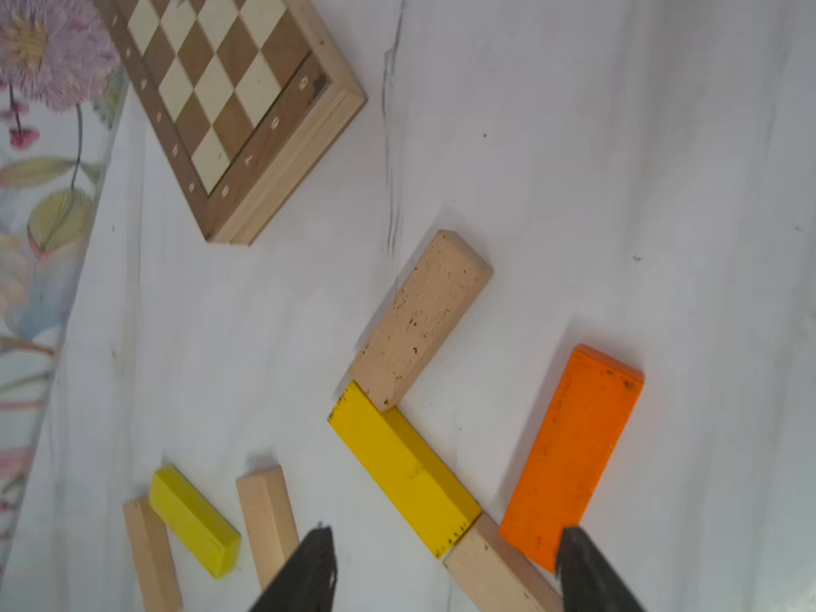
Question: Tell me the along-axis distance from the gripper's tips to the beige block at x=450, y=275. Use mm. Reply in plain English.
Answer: 121 millimeters more.

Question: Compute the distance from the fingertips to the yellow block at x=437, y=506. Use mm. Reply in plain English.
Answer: Distance is 123 millimeters.

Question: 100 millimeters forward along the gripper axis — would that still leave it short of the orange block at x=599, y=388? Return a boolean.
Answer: false

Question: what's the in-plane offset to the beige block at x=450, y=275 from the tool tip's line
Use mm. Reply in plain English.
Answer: The move is 2 millimeters to the right and 10 millimeters up.

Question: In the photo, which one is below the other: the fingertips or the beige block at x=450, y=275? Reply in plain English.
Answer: The fingertips appear below the beige block at x=450, y=275 in the photo.

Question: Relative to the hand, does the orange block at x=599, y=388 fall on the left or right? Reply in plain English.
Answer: Hmm, right.

